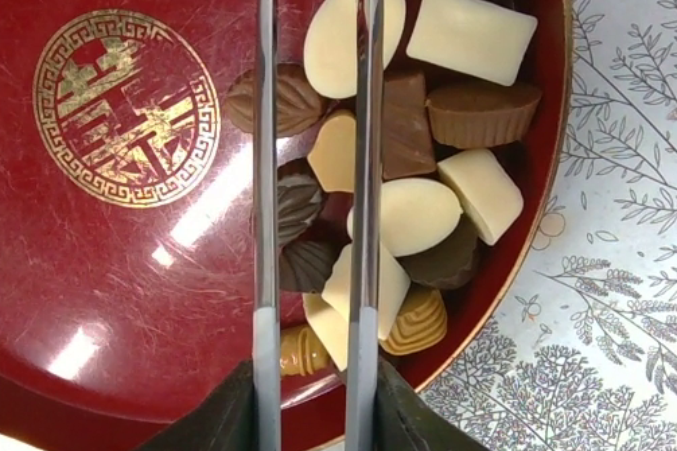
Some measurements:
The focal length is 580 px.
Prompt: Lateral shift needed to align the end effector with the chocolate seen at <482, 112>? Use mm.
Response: right: 52 mm

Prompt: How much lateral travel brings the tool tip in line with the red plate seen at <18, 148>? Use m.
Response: left: 0.115 m

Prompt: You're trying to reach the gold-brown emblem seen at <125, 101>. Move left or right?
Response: left

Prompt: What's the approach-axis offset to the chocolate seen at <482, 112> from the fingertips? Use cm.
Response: ~7.9 cm

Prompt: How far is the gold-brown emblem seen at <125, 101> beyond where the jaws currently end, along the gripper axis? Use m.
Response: ~0.110 m

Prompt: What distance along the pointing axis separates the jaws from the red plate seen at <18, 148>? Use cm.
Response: ~10.5 cm

